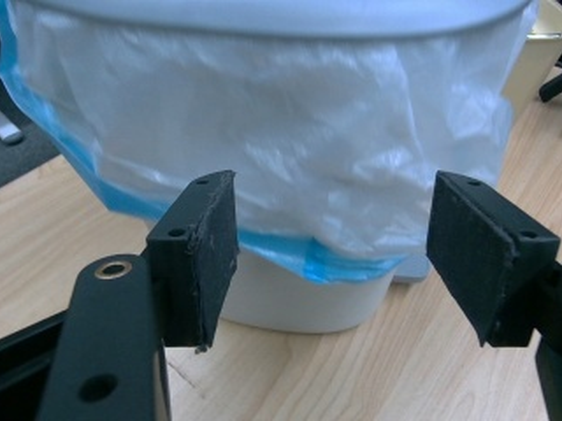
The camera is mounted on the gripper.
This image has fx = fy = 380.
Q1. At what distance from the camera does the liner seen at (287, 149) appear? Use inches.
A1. I'd estimate 5.7 inches.

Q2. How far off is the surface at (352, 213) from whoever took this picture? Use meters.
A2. It's roughly 0.154 meters from the lens.

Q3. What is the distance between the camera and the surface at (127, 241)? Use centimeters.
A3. Close to 37.1 centimeters.

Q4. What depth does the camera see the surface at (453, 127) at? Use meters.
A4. It's 0.142 meters away.

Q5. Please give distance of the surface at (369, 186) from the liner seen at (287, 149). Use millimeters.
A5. That's roughly 35 millimeters.

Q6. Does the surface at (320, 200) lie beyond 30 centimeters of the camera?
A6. no

